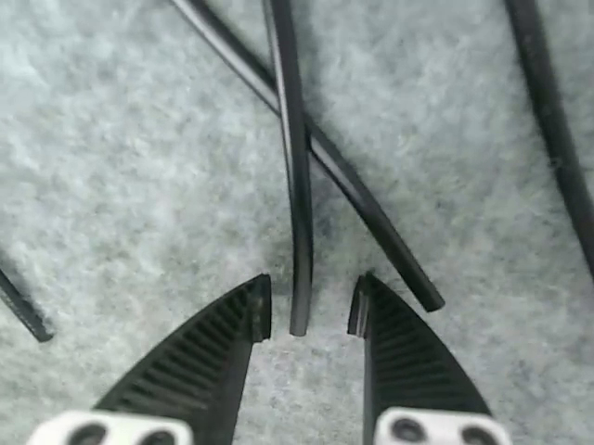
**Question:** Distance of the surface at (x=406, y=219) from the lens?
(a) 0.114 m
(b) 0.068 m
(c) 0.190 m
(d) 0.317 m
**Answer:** a

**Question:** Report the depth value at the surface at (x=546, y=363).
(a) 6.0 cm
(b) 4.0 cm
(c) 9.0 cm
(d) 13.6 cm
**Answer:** d

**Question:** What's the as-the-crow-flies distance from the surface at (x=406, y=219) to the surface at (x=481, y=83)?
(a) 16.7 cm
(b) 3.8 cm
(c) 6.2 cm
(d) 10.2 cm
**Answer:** b

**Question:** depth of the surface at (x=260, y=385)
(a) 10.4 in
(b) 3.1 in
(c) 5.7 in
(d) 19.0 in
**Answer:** c

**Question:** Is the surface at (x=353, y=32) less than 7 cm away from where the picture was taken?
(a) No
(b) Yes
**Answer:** a

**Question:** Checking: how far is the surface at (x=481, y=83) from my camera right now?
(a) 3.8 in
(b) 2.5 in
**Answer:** a

